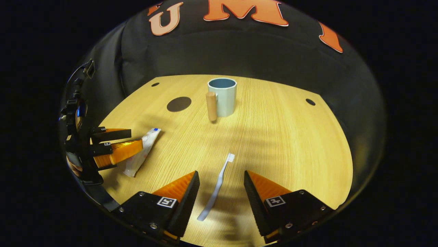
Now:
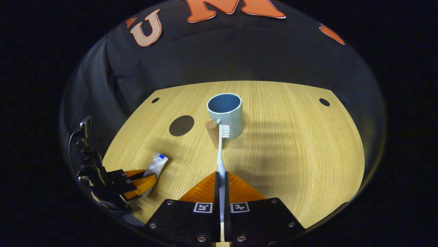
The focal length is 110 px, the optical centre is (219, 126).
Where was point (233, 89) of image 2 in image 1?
hidden
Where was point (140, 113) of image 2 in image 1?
[138, 94]
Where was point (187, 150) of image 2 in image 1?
[181, 124]
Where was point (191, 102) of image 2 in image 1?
[190, 87]
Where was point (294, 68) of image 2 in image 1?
[287, 70]
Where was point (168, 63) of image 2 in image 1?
[175, 52]
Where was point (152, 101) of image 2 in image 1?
[151, 85]
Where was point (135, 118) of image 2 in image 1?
[133, 99]
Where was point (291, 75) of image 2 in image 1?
[283, 77]
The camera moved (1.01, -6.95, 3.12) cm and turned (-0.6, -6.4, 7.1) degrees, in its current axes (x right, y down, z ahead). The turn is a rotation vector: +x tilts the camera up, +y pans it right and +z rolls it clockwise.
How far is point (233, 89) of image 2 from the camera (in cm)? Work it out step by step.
In image 1: hidden, so can't triangulate
Depth ~ 43.6 cm
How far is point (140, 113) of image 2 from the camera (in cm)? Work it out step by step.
In image 1: (138, 94)
Lens distortion: too large to triangulate
Depth ~ 48.0 cm
